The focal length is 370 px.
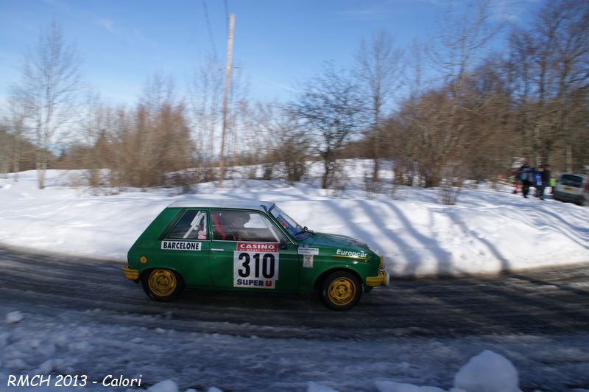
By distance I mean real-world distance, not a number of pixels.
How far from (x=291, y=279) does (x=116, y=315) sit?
247 cm

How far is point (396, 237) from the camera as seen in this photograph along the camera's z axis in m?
9.96

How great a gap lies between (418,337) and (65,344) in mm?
4148

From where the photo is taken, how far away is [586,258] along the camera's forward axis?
9.16m

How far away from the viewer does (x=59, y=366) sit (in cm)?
361

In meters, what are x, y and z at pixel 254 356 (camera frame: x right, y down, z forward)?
(-0.44, 1.74, 4.00)

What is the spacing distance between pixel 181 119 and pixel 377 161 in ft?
46.3

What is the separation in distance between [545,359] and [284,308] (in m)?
3.27

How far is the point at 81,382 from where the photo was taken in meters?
3.36

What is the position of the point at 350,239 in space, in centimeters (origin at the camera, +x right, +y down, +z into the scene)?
(94, 74, 625)

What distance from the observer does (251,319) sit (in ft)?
16.6

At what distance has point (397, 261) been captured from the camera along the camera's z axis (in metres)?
8.41

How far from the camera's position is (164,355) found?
396 centimetres

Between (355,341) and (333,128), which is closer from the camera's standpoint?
(355,341)

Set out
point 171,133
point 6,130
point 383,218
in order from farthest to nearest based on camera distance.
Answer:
point 6,130 > point 171,133 > point 383,218

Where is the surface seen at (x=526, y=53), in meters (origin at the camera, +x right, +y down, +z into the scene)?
(18.24, -11.22, 28.94)

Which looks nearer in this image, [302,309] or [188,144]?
[302,309]

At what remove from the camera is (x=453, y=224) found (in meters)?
10.6

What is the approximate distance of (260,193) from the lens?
15.7m

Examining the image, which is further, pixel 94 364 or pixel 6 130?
pixel 6 130

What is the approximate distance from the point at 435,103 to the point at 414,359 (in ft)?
58.0

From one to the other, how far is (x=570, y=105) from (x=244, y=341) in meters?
32.0

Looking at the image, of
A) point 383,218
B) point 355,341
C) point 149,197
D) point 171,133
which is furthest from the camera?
point 171,133
